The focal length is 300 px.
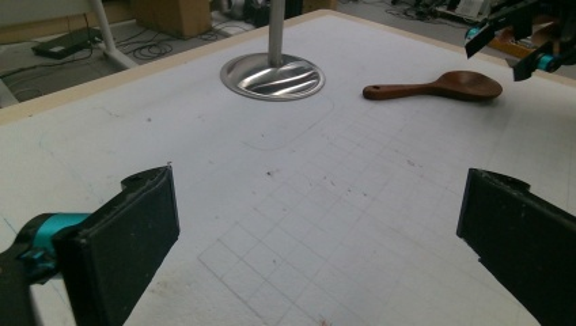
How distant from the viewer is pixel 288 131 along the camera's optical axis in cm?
33.1

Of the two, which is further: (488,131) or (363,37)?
(363,37)

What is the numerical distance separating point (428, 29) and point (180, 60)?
2.90 m

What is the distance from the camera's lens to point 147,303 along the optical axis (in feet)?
0.60

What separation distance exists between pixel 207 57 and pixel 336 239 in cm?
36.3

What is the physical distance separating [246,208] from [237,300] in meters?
0.08

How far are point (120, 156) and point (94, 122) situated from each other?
0.07 m

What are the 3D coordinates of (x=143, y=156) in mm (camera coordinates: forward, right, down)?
(283, -139, -6)

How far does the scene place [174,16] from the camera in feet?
6.45

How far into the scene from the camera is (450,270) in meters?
0.22

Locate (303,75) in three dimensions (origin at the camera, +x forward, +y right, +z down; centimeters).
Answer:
(42.3, 2.2, -12.6)

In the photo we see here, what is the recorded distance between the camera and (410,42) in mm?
593

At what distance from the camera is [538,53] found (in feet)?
1.04

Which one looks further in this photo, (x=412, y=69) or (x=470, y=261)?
(x=412, y=69)

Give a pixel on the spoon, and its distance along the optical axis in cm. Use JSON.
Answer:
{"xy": [440, 86], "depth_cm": 41.7}

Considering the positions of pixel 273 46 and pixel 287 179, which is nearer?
pixel 287 179

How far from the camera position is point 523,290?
7.1 centimetres

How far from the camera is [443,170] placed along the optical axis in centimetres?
30.2
